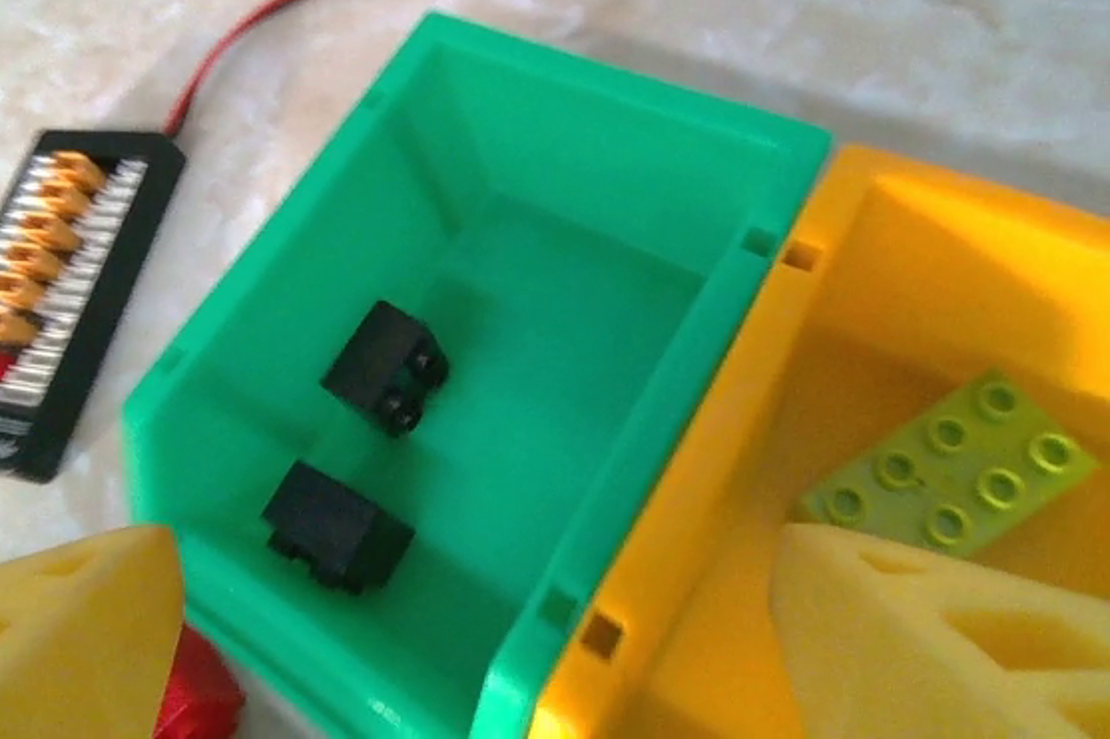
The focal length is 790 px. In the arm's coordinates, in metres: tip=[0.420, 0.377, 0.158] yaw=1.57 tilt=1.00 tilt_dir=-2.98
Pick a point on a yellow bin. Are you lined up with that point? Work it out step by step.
Yellow bin: pixel (911, 242)
Where the gripper would land if lowered straight down: (559, 624)
Offset right in the image ≈ 0.085 m
Offset up in the image ≈ 0.081 m
Image right, in the arm's axes = (cos(yaw), sin(yaw)) = (cos(1.57), sin(1.57)) = (0.001, 1.000)
Image up, in the arm's axes = (-sin(yaw), cos(yaw)) = (-1.000, 0.001)
Move = offset right × image right + offset up × image up = 0.085 × (0.001, 1.000) + 0.081 × (-1.000, 0.001) = (-0.081, 0.085) m
Goal = tip + move = (0.420, 0.377) + (-0.081, 0.085) = (0.339, 0.462) m
Length of the move = √((-0.081)² + 0.085²) = 0.117 m
Lined up (within 0.02 m)? 0.117 ≥ 0.02, so no
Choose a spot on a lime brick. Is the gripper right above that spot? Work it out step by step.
Lime brick: pixel (951, 471)
Where the gripper would land if lowered straight down: (559, 624)
Offset right in the image ≈ 0.092 m
Offset up in the image ≈ 0.038 m
Image right, in the arm's axes = (cos(yaw), sin(yaw)) = (cos(1.57), sin(1.57)) = (0.001, 1.000)
Image up, in the arm's axes = (-sin(yaw), cos(yaw)) = (-1.000, 0.001)
Move = offset right × image right + offset up × image up = 0.092 × (0.001, 1.000) + 0.038 × (-1.000, 0.001) = (-0.038, 0.092) m
Goal = tip + move = (0.420, 0.377) + (-0.038, 0.092) = (0.382, 0.469) m
Length of the move = √((-0.038)² + 0.092²) = 0.100 m
Lined up (within 0.02 m)? 0.100 ≥ 0.02, so no
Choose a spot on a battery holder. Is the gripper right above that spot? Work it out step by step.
Battery holder: pixel (24, 301)
Where the gripper would land if lowered straight down: (559, 624)
Offset right in the image ≈ -0.204 m
Offset up in the image ≈ 0.123 m
Image right, in the arm's axes = (cos(yaw), sin(yaw)) = (cos(1.57), sin(1.57)) = (0.001, 1.000)
Image up, in the arm's axes = (-sin(yaw), cos(yaw)) = (-1.000, 0.001)
Move = offset right × image right + offset up × image up = -0.204 × (0.001, 1.000) + 0.123 × (-1.000, 0.001) = (-0.123, -0.204) m
Goal = tip + move = (0.420, 0.377) + (-0.123, -0.204) = (0.297, 0.173) m
Length of the move = √((-0.123)² + (-0.204)²) = 0.238 m
Lined up (within 0.02 m)? 0.238 ≥ 0.02, so no
